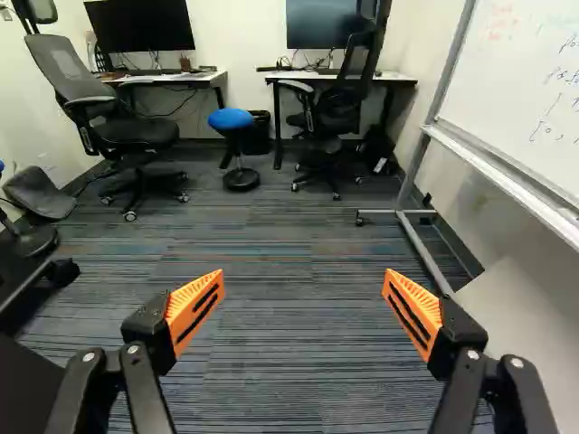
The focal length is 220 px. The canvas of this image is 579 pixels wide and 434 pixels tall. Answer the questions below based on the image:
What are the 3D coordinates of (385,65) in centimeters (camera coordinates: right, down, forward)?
(87.4, -159.5, 211.6)

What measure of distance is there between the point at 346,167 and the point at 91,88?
2042 millimetres

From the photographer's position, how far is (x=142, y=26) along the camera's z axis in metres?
1.729

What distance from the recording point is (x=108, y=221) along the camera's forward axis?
1.534 meters

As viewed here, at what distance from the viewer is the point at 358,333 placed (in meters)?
0.982

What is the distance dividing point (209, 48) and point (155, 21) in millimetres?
450

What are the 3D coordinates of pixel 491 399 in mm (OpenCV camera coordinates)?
(95, 85, 101)

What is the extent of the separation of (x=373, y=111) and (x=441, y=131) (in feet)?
4.920

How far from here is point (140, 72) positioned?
1.925 meters

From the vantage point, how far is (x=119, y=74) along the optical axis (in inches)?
72.92

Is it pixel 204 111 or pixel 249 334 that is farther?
pixel 204 111

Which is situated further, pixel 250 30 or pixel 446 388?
pixel 250 30

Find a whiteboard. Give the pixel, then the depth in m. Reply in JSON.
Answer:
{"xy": [534, 73], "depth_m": 0.609}

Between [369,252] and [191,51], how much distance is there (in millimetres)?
2433

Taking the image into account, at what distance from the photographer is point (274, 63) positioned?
210.6 centimetres

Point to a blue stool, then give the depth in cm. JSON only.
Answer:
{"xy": [231, 118], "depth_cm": 150.7}

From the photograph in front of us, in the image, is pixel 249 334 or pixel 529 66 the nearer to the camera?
pixel 529 66

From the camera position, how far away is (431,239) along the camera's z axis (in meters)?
1.437

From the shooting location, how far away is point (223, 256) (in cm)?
132.1
